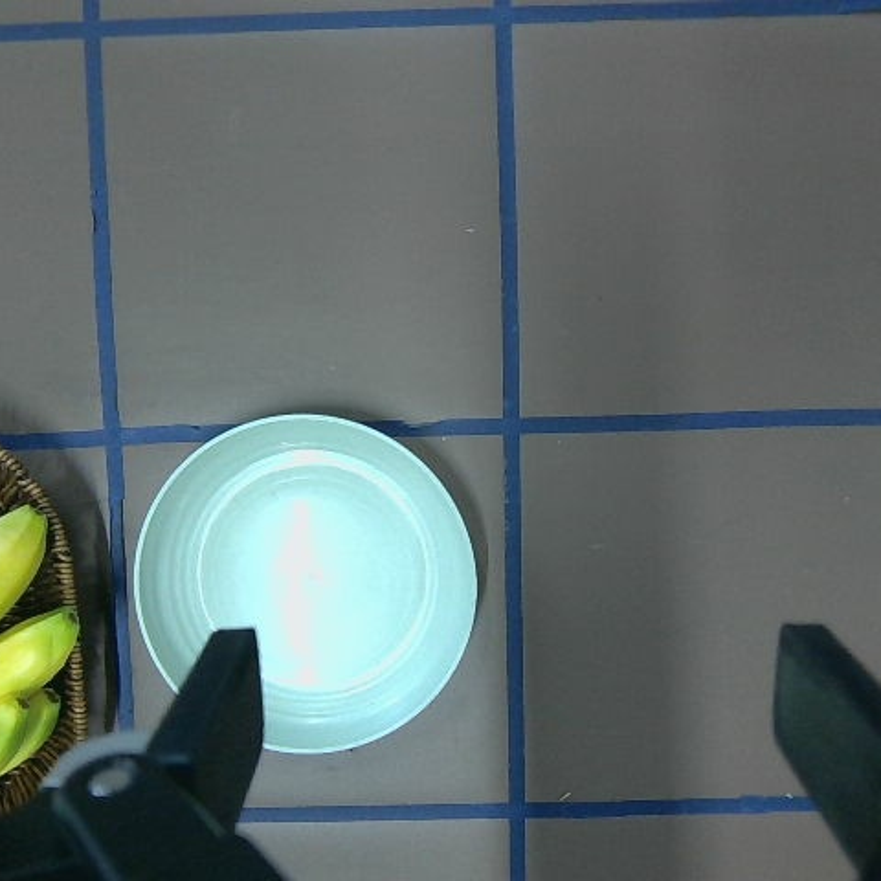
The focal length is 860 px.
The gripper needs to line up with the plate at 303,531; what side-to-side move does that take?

left by 109 millimetres

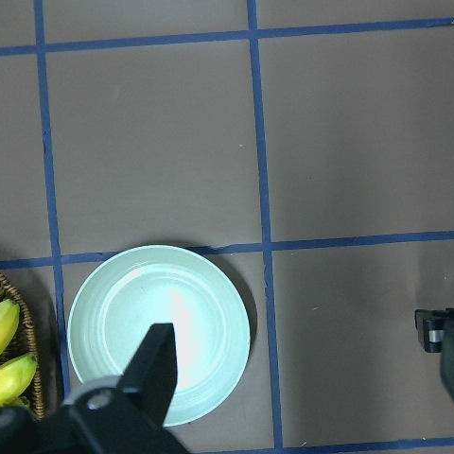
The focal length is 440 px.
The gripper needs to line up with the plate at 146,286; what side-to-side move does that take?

left by 164 millimetres

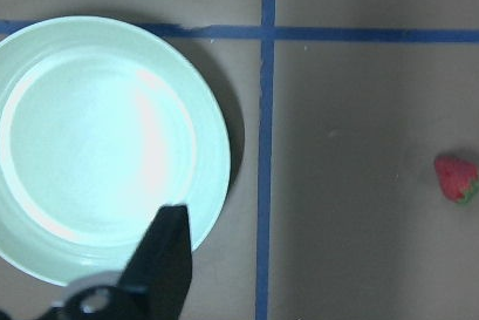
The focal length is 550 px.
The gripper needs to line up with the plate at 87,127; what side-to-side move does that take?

left by 184 millimetres

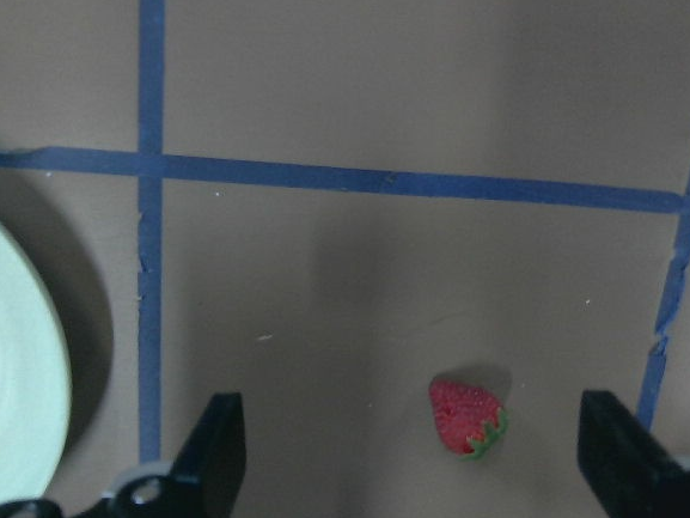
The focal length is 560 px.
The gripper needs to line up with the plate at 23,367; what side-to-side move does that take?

left by 157 millimetres

